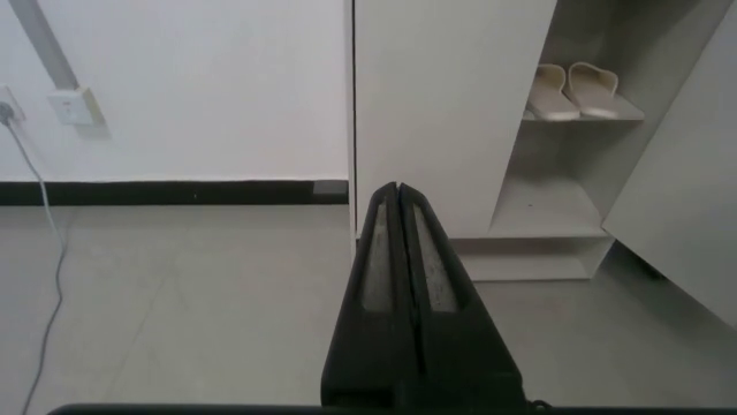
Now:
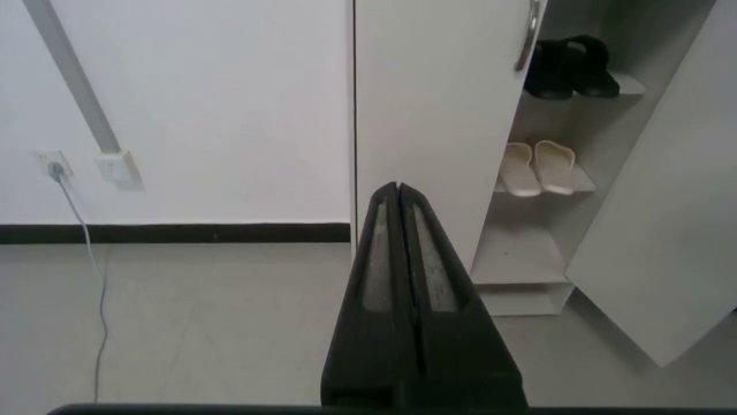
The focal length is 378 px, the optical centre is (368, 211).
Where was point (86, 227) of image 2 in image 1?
[44, 184]
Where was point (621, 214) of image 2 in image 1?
[681, 140]
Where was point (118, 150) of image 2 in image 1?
[75, 86]
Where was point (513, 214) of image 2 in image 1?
[537, 164]
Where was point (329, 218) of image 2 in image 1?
[325, 174]
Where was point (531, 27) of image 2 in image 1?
out of view
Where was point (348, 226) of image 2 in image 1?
[346, 184]
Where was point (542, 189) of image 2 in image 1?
[581, 112]
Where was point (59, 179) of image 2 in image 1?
[8, 123]
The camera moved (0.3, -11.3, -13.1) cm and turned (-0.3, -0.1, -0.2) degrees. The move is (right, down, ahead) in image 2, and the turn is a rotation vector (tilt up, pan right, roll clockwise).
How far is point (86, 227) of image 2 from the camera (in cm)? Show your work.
Same point in image 1: (44, 184)
Lens distortion: small
Without the rotation = (44, 184) rotated by (0.3, 0.1, 0.2) degrees = (45, 181)
Disparity in y = 181 - 227 = -46 px
Pixels from centre = 181 - 211 = -30 px
Depth = (focal length · move down - pixels from centre · move ahead) / disparity = (378 · (-11.3) - (-30) · (-13.1)) / (-46) = (-4271.4 - 393) / (-46) = -4664.4 / (-46) = 101.4 cm
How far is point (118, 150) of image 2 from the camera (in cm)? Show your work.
Same point in image 1: (75, 86)
Lens distortion: small
Without the rotation = (75, 86) rotated by (0.3, 0.1, 0.2) degrees = (76, 83)
Disparity in y = 83 - 150 = -67 px
Pixels from centre = 83 - 211 = -128 px
Depth = (focal length · move down - pixels from centre · move ahead) / disparity = (378 · (-11.3) - (-128) · (-13.1)) / (-67) = (-4271.4 - 1676.8) / (-67) = -5948.2 / (-67) = 88.8 cm
